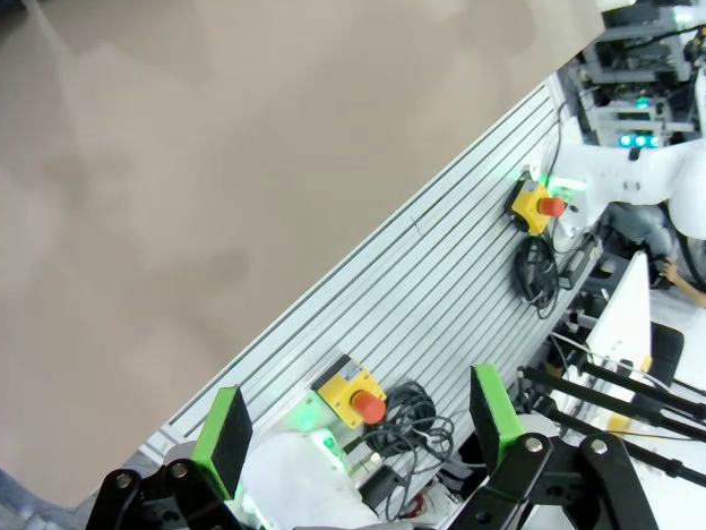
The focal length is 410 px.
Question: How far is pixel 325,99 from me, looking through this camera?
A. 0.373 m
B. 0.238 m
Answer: A.

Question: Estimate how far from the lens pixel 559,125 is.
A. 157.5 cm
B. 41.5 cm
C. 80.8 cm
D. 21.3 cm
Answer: C.

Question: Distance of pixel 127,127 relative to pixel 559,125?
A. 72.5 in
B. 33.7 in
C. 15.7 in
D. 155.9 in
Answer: B.

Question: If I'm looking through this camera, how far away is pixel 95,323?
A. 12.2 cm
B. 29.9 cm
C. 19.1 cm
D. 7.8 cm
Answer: B.

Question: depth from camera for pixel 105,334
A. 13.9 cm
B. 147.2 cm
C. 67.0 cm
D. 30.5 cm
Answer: D.

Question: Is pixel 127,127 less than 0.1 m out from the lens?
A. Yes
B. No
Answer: B.

